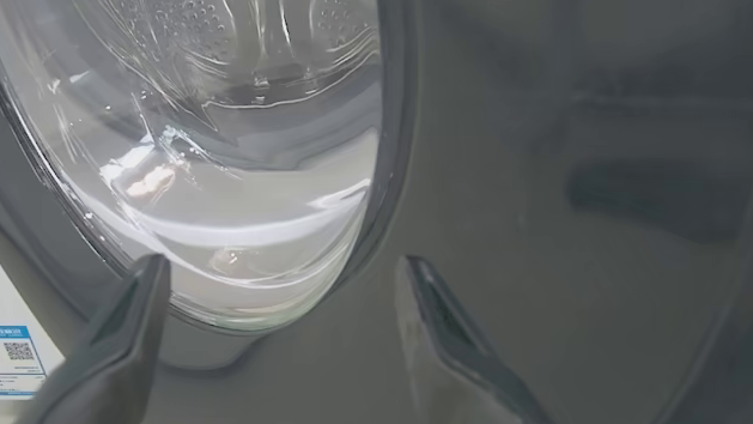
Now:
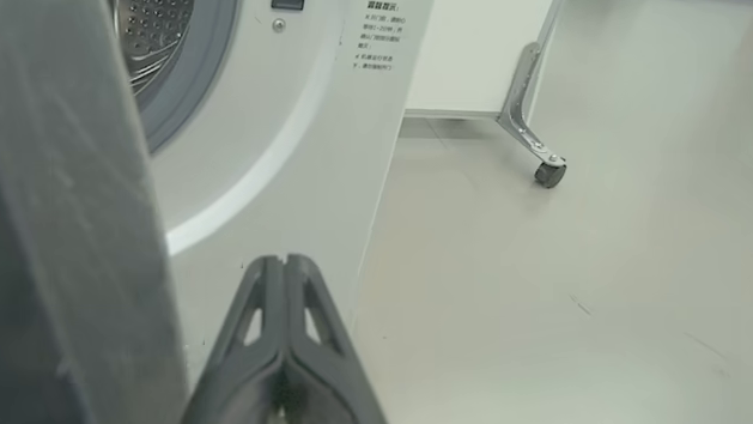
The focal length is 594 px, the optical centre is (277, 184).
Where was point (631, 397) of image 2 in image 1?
out of view
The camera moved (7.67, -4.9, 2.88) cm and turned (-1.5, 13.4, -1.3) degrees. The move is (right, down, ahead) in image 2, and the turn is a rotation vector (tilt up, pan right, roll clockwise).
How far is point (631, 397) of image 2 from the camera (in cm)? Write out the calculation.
In image 1: out of view, so can't triangulate
Depth by eye: about 73.0 cm
